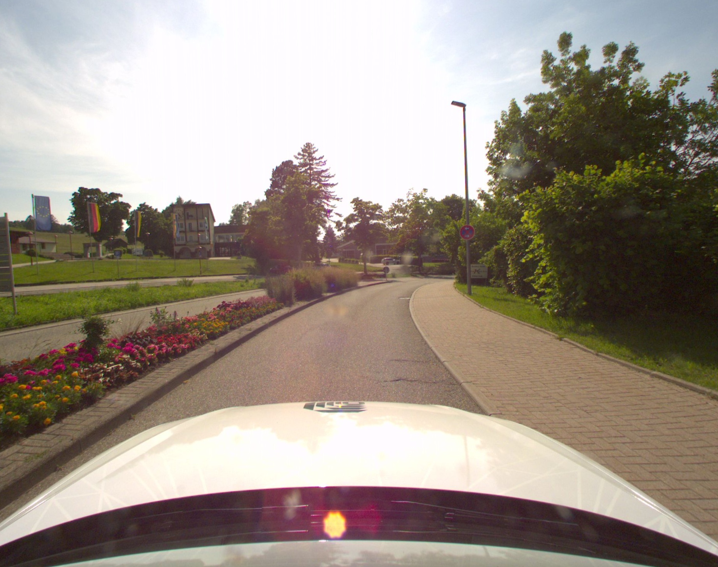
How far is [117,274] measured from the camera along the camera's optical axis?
37.9 metres

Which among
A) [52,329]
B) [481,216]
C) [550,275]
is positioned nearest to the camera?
[550,275]

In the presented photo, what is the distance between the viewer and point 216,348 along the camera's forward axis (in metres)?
6.07

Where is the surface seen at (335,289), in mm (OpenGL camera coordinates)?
(-1317, -280, -19361)

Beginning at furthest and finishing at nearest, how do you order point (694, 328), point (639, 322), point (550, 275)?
point (550, 275) > point (639, 322) > point (694, 328)

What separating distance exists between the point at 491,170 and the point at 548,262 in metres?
6.59

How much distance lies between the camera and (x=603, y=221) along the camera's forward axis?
7.25 meters

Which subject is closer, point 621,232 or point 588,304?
point 621,232

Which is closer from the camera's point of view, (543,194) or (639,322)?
(639,322)

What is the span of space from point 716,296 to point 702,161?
19.2 ft

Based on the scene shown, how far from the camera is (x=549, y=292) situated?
8.67 meters

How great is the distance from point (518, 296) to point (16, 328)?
1492cm

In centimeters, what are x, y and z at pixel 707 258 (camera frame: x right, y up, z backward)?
(653, 49, -762)

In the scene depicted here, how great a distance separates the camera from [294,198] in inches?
1160

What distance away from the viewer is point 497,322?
8778 mm

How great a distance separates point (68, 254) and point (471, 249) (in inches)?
3319

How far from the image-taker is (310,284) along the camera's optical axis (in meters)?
15.0

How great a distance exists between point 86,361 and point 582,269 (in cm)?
828

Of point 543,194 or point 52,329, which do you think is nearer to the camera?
point 543,194

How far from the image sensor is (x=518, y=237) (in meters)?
12.8

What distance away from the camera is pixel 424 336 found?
7836 mm

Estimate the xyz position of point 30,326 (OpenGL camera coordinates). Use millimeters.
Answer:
(-8637, -1109, -9187)

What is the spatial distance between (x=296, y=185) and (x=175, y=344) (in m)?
26.5
